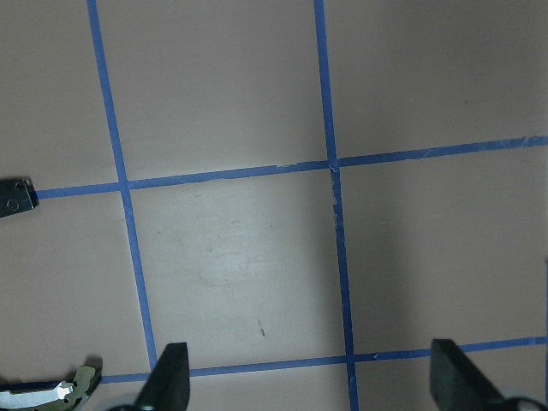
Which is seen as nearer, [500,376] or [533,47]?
[533,47]

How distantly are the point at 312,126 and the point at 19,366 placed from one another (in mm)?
466

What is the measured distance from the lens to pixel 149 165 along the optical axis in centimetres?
45.0

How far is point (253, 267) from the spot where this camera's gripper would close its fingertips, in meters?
0.311

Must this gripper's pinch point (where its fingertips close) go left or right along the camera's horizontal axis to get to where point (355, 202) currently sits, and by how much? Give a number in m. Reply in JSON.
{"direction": "right", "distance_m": 0.078}

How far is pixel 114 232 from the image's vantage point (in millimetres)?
464

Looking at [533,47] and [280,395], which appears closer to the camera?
[533,47]

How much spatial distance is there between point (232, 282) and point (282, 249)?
0.236 ft

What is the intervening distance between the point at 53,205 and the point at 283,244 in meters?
0.271

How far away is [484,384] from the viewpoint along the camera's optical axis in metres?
0.112

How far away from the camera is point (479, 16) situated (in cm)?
41.6

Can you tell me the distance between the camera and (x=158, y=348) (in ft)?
1.599

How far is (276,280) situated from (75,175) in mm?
261

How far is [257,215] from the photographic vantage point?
45.7 cm

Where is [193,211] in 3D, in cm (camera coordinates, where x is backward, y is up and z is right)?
(-45.8, -0.5, -9.5)

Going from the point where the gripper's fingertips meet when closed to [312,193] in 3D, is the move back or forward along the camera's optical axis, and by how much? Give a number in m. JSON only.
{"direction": "forward", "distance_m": 0.292}

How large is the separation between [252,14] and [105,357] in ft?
1.436

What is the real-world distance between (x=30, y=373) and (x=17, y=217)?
0.658ft

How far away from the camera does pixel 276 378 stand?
1.610ft

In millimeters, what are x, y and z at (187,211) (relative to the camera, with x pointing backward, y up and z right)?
(-458, -6, -102)

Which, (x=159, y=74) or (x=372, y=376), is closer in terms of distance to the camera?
(x=159, y=74)

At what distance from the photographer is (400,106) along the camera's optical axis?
1.423ft

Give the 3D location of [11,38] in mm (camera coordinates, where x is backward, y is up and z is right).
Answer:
(-429, 184, -288)

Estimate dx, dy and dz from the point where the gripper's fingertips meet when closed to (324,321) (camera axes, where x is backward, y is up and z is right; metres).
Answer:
(-0.317, -0.080, 0.045)

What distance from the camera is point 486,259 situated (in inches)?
18.14
